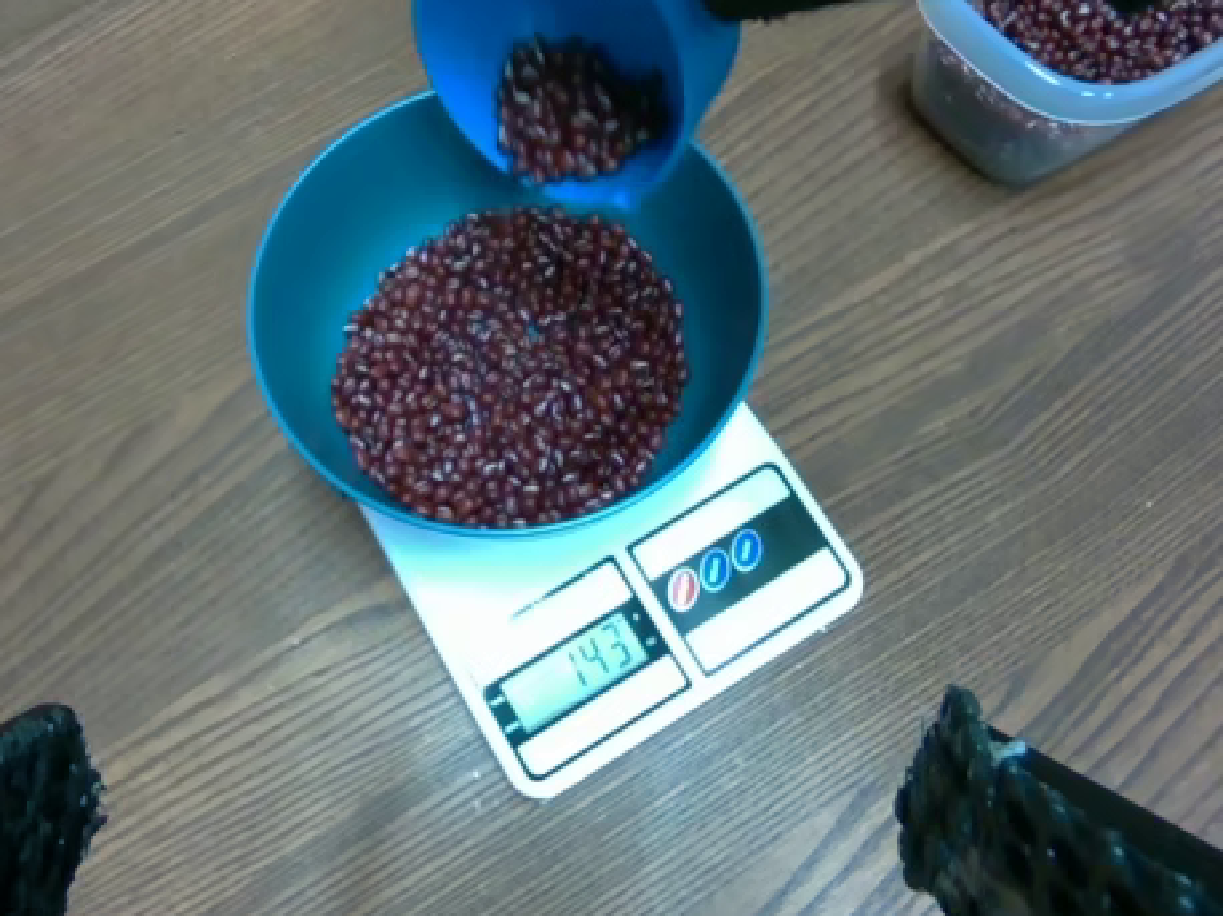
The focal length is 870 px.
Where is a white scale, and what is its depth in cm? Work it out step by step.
Pixel: (599, 623)
Edge pixels: (445, 662), (791, 470)
Size in pixels = √((791 − 445)² + (662 − 470)²) = 396 px
True size ≈ 15.1 cm
Depth = focal length × true size ÷ size in pixels = 870 × 15.1 ÷ 396 = 33.2 cm
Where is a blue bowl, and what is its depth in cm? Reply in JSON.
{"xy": [396, 180], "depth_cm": 32.6}
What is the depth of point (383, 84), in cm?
44.2
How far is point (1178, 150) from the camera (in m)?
0.402
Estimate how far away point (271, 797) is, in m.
0.323
